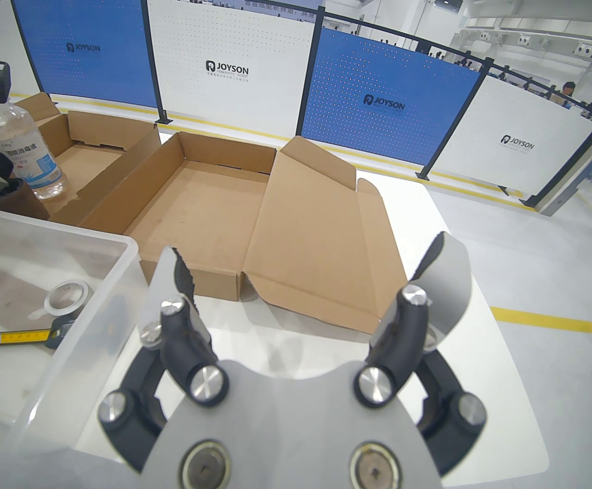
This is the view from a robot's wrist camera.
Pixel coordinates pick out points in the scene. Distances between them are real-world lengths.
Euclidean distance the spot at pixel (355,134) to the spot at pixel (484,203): 1.5 metres
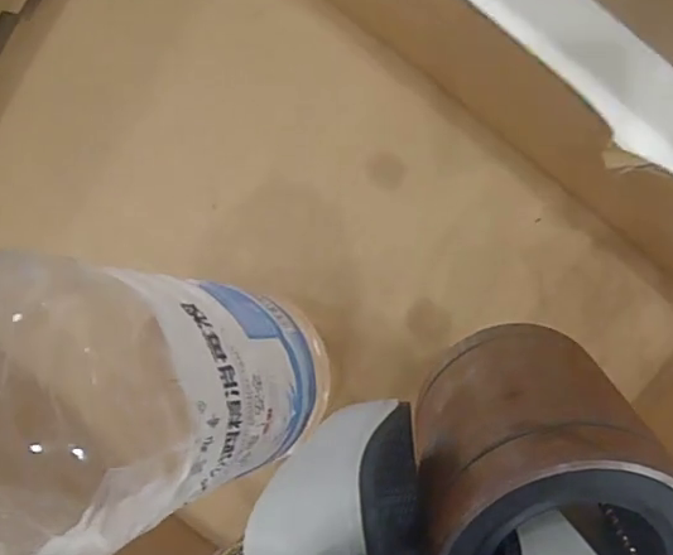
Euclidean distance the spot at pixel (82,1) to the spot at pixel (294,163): 0.1 metres
